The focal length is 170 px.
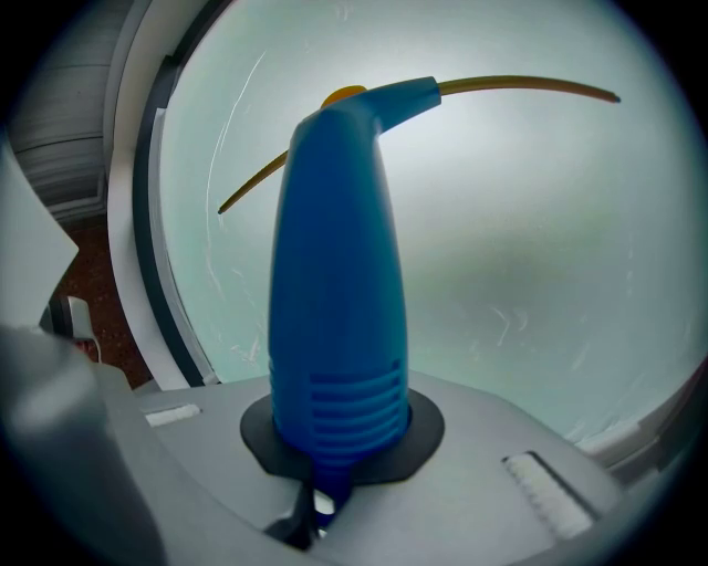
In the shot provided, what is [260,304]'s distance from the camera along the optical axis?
0.179 m

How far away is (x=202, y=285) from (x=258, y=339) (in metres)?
0.184

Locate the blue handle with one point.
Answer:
[335, 289]

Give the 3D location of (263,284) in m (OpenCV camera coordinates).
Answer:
(-0.092, 0.006, 0.165)

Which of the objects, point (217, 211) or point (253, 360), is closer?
point (217, 211)

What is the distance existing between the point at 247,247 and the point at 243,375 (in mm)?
324

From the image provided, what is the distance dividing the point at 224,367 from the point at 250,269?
0.446 metres

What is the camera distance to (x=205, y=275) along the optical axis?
0.246 m

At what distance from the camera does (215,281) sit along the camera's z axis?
22.8cm

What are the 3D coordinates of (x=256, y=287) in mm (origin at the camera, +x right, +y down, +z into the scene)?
(-107, 10, 174)

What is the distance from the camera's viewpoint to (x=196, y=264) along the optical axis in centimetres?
25.8

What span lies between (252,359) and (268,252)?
0.212 m

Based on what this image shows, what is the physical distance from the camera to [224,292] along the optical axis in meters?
0.221

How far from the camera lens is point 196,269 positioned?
0.867 ft

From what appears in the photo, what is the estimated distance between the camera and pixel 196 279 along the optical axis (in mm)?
279

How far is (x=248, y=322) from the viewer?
20.8 cm
